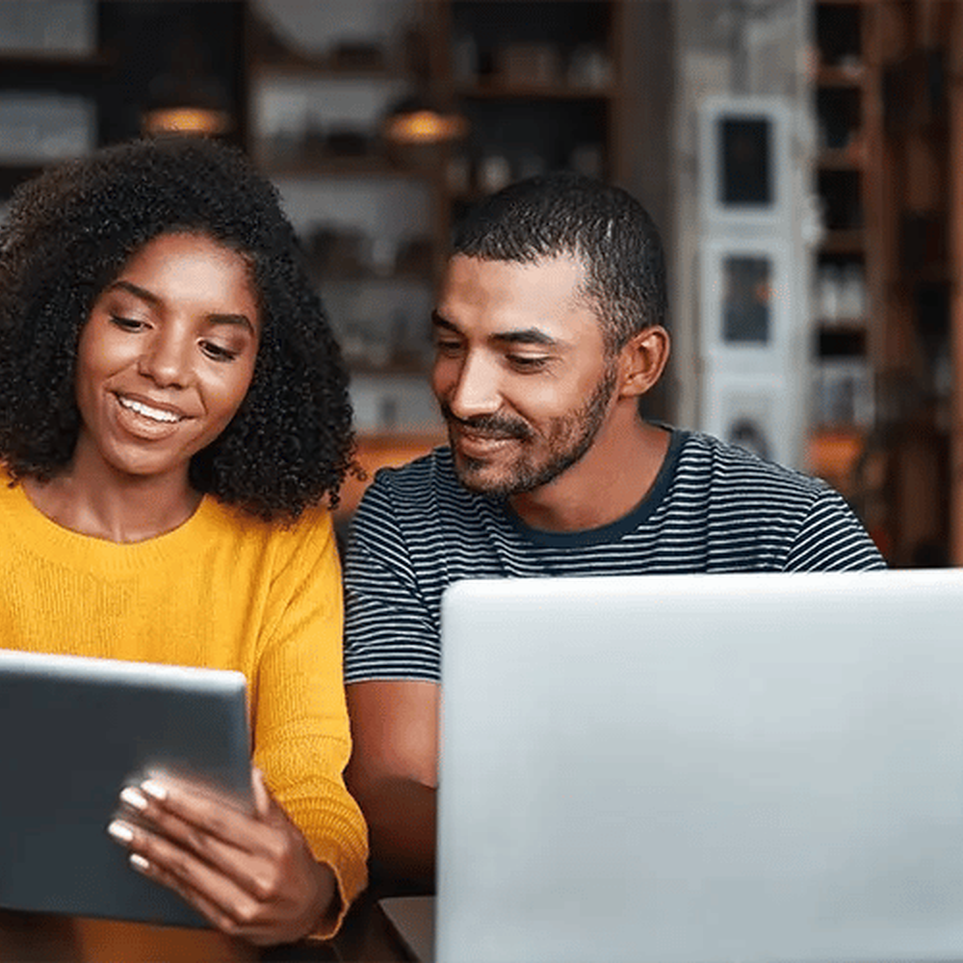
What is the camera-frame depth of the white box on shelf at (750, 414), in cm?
525.8
